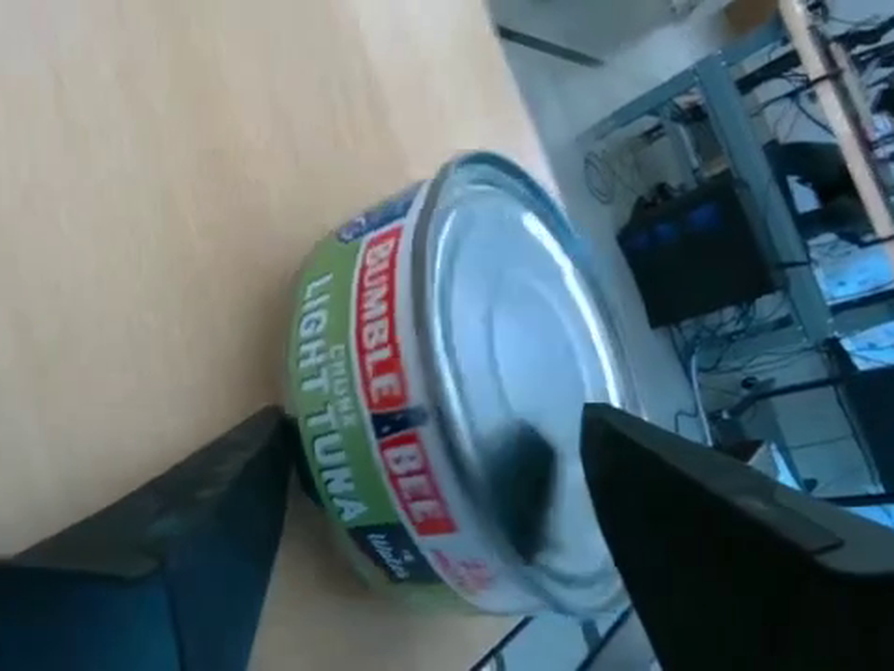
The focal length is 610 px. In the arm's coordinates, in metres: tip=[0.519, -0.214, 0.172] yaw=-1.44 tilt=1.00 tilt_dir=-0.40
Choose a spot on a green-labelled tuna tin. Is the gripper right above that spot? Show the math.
Green-labelled tuna tin: pixel (431, 375)
Spot straight below the gripper: (437, 440)
Offset right in the image ≈ -0.020 m
Offset up in the image ≈ 0.001 m
Image right, in the arm's axes = (cos(yaw), sin(yaw)) = (cos(-1.44), sin(-1.44)) = (0.130, -0.991)
Image up, in the arm's axes = (-sin(yaw), cos(yaw)) = (0.991, 0.130)
Move = offset right × image right + offset up × image up = -0.020 × (0.130, -0.991) + 0.001 × (0.991, 0.130) = (-0.002, 0.020) m
Goal = tip + move = (0.519, -0.214) + (-0.002, 0.020) = (0.517, -0.194) m
Length of the move = √((-0.002)² + 0.020²) = 0.02010 m
Lined up (within 0.02 m)? 0.02010 ≥ 0.02, so no
